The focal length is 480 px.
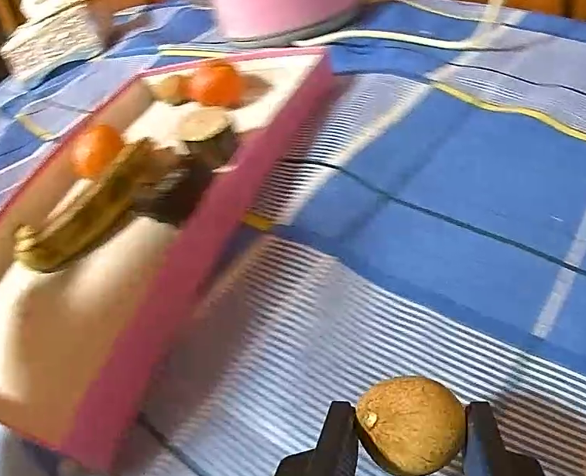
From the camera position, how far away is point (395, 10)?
0.425 metres

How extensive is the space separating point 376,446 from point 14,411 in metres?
0.191

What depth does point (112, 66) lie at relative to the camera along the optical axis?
56.8cm

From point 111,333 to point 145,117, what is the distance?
0.756 ft

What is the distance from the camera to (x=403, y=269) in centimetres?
20.0

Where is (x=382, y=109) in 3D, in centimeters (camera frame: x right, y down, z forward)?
(5.3, -8.1, 28.8)

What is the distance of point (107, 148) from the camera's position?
12.17 inches

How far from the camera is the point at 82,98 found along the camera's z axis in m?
0.514

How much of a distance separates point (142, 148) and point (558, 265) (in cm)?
25.1

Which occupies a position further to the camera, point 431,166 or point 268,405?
point 431,166

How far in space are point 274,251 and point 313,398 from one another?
79 mm

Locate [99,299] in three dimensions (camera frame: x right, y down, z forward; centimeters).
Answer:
(-10.3, 2.9, 23.4)

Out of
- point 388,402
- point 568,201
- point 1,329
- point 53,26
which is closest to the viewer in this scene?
point 388,402

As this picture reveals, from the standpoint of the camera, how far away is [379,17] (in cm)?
42.2

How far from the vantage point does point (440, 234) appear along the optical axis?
210mm

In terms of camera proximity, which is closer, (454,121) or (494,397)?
(494,397)

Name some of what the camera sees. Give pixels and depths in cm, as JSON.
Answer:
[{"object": "round tan-brown fruit", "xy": [412, 425], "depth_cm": 9.9}]

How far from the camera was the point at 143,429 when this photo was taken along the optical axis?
0.563 feet
